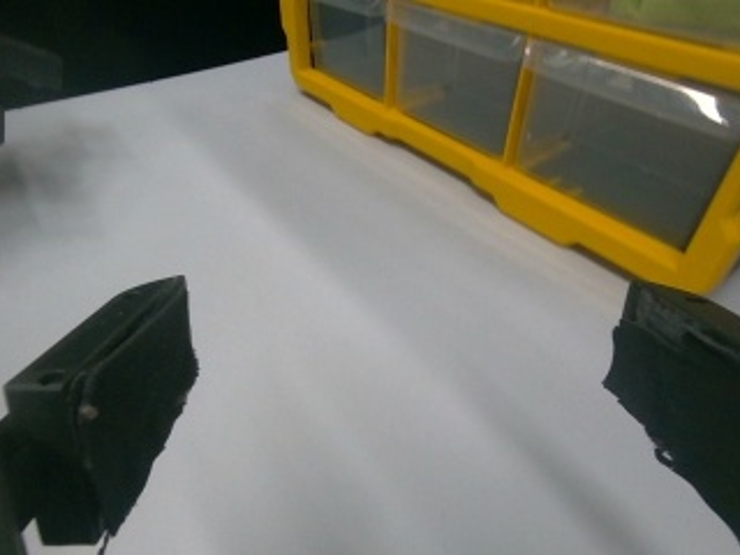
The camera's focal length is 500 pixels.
point [204, 343] range from camera = 24.7 cm
point [579, 206] z-depth = 29.4 cm
the case seen at [579, 128] depth value = 27.7 cm
